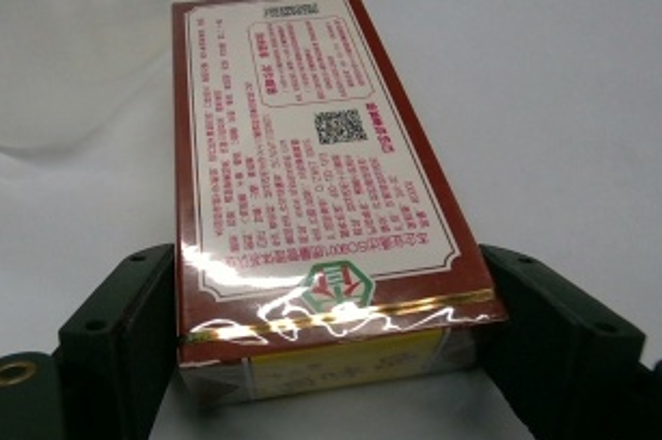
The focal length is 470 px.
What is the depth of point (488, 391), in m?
0.10
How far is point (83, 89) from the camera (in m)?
0.16
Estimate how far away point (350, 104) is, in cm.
11.0
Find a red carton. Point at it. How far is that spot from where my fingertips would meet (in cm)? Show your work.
Where the fingertips would meet: pixel (320, 285), depth ~ 11.2 cm
Red carton: pixel (313, 195), depth ~ 8.8 cm
Ahead = object depth - fingertip depth = 8.8 - 11.2 = -2.4 cm
Right of the fingertips ~ -0.3 cm
Down from the fingertips ~ -1.8 cm
Straight-line distance = sqrt(ahead**2 + right**2 + down**2) = sqrt((-2.4)**2 + (-0.3)**2 + (-1.8)**2) = 3.0 cm
